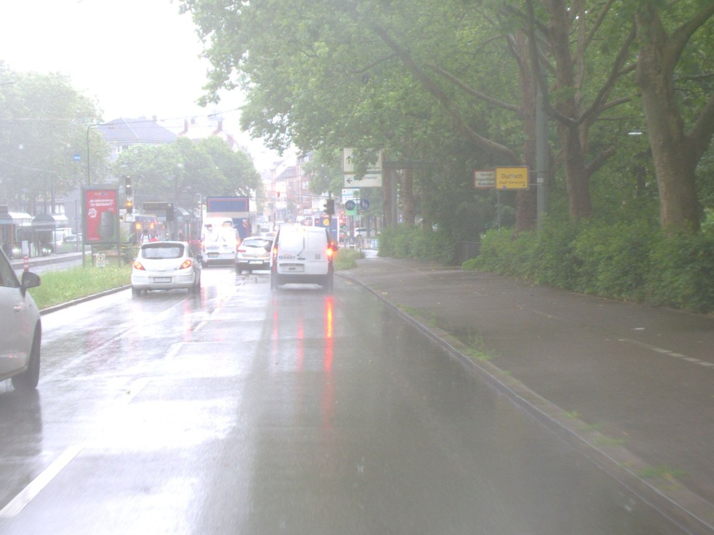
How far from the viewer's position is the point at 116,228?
57825mm

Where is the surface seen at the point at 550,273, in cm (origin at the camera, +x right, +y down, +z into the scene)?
(515, 16, 4476)

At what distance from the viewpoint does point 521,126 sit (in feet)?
214

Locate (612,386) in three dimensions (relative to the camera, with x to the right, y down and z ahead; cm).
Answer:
(246, 113, 1623)

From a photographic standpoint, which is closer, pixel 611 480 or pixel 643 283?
pixel 611 480

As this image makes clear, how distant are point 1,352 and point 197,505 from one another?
468cm

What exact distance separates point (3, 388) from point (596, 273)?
2386 centimetres

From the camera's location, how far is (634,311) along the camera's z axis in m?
30.0

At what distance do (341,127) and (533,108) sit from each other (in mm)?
14262

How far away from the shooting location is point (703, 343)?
2149cm

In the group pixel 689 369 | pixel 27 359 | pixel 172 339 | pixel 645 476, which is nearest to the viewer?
pixel 645 476

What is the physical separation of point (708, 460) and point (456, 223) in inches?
2293

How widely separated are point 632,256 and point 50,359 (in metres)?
18.4

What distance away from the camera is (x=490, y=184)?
57205 mm

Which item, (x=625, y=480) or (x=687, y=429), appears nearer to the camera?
(x=625, y=480)

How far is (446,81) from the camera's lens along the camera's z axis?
52109mm

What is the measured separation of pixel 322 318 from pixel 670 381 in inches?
1168

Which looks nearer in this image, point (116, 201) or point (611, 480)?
point (611, 480)

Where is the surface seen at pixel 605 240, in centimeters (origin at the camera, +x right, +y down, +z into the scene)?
(534, -57, 3641)

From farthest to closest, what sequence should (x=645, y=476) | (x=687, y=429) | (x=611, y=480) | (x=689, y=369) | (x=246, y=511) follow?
1. (x=689, y=369)
2. (x=687, y=429)
3. (x=611, y=480)
4. (x=645, y=476)
5. (x=246, y=511)

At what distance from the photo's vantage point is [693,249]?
27.8 meters

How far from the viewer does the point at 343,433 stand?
78682 mm

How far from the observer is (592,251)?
3690 cm
